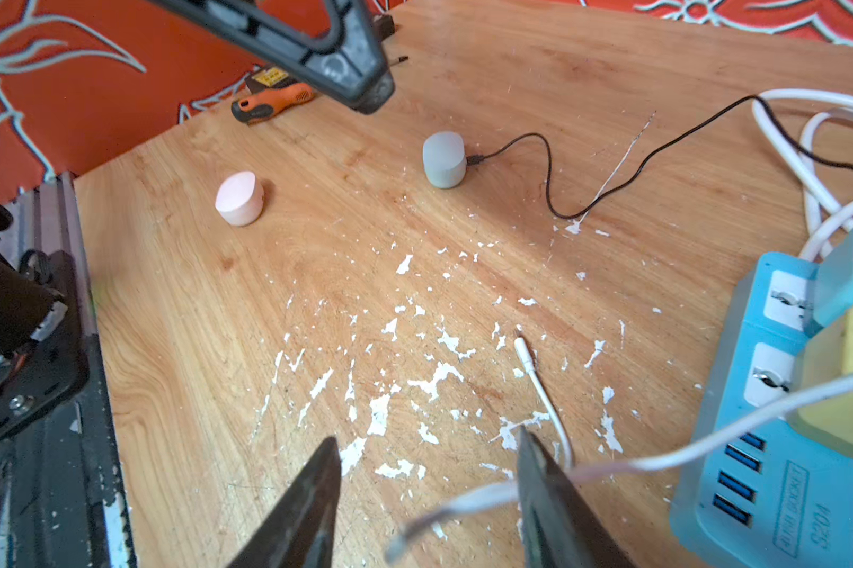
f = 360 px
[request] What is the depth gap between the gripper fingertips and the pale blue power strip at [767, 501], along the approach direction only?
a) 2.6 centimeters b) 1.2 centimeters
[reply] a
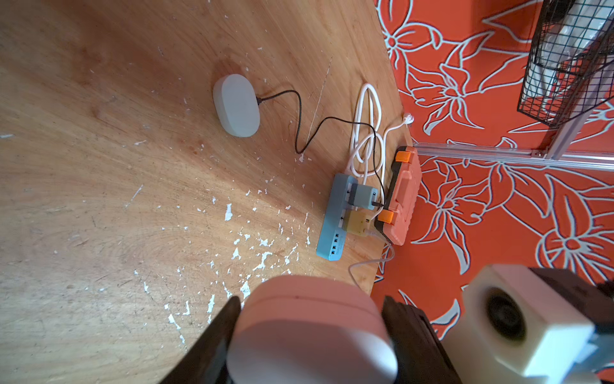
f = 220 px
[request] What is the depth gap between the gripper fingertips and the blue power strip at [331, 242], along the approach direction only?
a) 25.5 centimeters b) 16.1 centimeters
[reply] a
